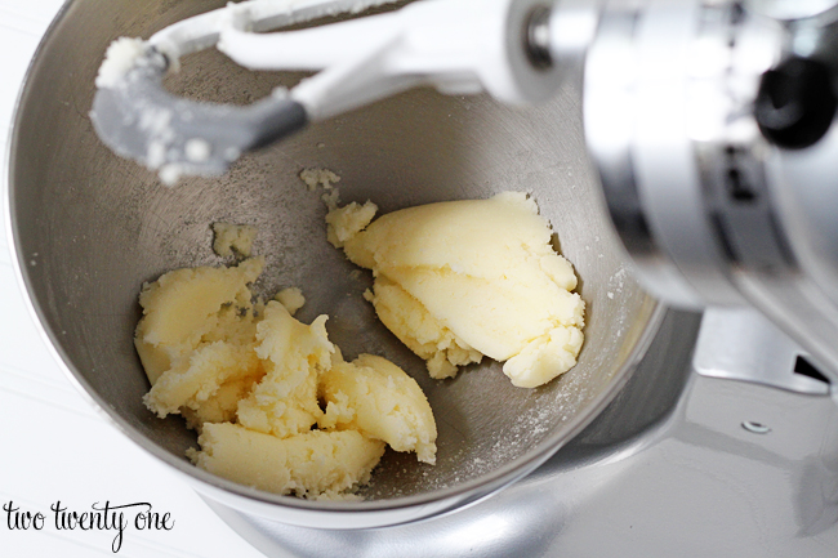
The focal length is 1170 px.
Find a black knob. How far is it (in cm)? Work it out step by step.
Location: (796, 103)
Edges: (781, 146), (810, 59)
Size in pixels = √((810 − 781)² + (146 − 59)²) = 92 px
Actual size ≈ 2.7 cm
Depth = focal length × actual size ÷ size in pixels = 1170 × 2.7 ÷ 92 = 34.3 cm
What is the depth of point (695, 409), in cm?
49.9
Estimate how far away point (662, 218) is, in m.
0.38
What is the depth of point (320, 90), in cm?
39.8
